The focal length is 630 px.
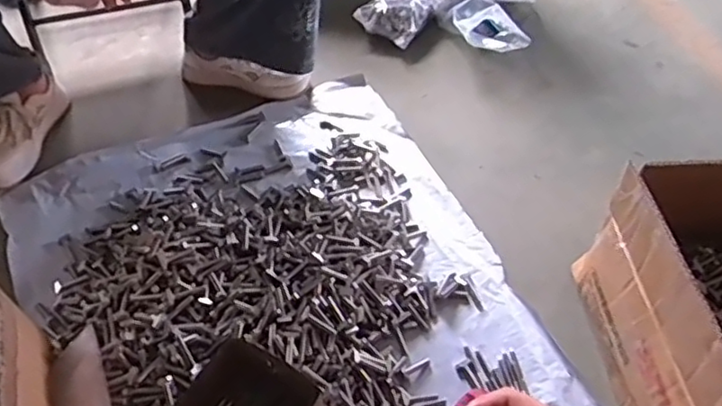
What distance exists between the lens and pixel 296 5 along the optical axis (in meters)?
1.048

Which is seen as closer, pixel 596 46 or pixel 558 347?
pixel 558 347

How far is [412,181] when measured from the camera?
3.784 feet

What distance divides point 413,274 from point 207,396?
0.385 meters

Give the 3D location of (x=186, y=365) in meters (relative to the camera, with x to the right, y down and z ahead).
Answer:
(-0.226, 0.212, 0.820)

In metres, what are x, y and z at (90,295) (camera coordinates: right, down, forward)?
(-0.402, 0.139, 0.944)

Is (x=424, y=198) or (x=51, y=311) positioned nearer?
(x=51, y=311)

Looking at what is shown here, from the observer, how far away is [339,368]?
84.6cm

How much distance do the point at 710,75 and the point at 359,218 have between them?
92.6 cm

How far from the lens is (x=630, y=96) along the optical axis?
1355mm

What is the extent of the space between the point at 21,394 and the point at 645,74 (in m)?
1.323

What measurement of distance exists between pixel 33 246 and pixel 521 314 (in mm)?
797

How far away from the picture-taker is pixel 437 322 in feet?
3.139

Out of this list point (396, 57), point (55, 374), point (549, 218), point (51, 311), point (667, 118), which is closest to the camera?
point (55, 374)

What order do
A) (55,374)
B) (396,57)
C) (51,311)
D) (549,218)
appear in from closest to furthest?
(55,374)
(51,311)
(549,218)
(396,57)

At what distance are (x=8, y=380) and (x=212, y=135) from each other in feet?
2.024

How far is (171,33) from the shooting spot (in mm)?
1454

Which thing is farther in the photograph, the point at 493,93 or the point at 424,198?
the point at 493,93

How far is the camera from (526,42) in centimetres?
138.6

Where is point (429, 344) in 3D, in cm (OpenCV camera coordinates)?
(10.3, 21.0, 93.1)

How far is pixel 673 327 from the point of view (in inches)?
30.04

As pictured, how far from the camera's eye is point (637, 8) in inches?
60.90

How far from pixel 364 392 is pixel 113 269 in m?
0.428
